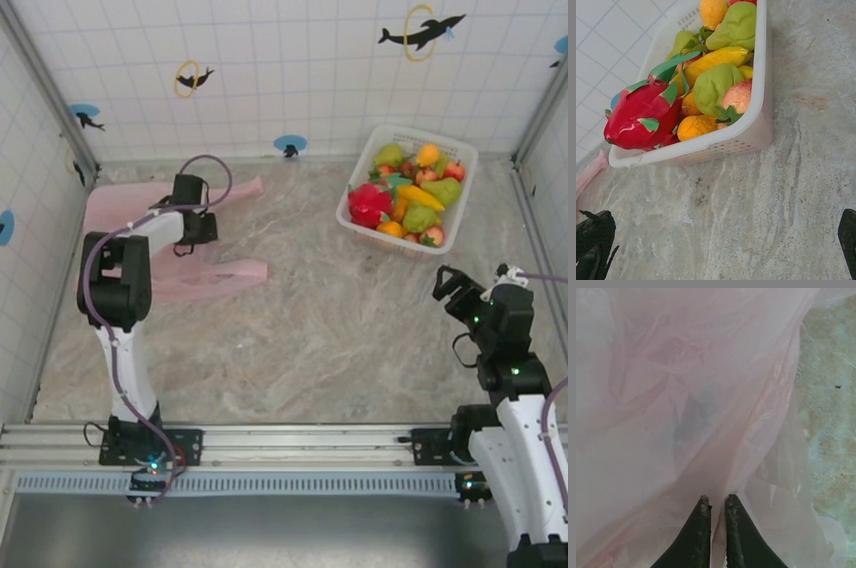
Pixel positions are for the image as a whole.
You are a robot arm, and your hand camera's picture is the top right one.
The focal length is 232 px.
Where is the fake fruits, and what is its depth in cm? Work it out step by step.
Location: (714, 85)
Endpoints: (699, 108), (731, 63)
Apparent size = √((731 - 699)² + (108 - 63)²) = 55 px
Actual size ≈ 7.4 cm
Depth = focal length × actual size / apparent size = 232 × 7.4 / 55 = 31.2 cm
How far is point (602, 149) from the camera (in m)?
0.652
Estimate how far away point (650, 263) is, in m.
0.345
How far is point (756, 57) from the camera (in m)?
0.246
